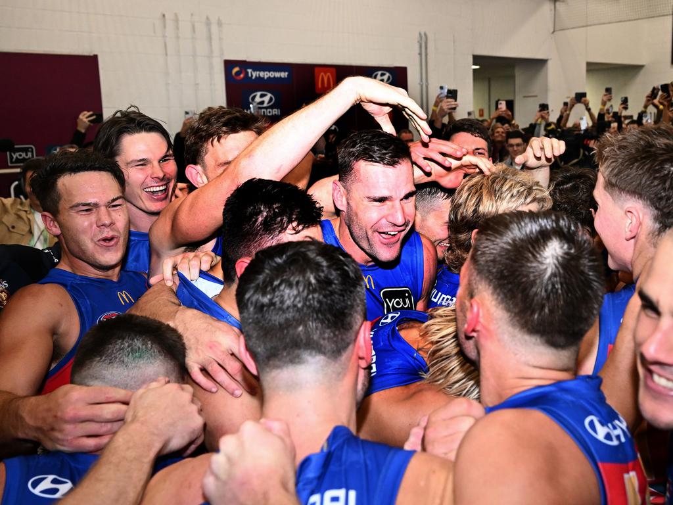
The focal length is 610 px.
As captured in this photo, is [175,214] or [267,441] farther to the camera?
[175,214]

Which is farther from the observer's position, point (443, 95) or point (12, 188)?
point (443, 95)

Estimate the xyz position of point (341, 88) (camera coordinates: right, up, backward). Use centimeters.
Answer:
(2, 78, -291)

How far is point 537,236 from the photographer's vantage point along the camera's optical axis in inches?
65.2

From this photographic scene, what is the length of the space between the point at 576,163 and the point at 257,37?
21.1ft

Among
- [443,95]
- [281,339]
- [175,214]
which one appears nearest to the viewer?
[281,339]

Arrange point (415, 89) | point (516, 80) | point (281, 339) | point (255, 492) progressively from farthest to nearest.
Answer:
point (516, 80) → point (415, 89) → point (281, 339) → point (255, 492)

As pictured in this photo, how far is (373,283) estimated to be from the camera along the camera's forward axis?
12.0 feet

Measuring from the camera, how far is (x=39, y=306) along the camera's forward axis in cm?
292

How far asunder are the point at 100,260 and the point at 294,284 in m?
2.00

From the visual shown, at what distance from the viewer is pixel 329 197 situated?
4133 mm

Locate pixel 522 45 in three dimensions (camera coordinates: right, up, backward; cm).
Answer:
(508, 563, -1669)

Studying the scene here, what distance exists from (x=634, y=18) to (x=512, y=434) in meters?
18.5

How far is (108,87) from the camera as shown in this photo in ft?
32.8

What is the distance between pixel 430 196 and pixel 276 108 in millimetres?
8606

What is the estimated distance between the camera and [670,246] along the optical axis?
1605 mm

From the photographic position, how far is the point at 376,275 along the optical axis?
12.1ft

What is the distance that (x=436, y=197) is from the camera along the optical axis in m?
4.16

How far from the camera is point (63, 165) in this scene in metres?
3.28

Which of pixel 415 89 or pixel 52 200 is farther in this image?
pixel 415 89

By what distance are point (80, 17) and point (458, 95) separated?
901 cm

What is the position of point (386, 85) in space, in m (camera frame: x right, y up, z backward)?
(0.25, 0.84, -3.07)

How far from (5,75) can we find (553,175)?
7.96m
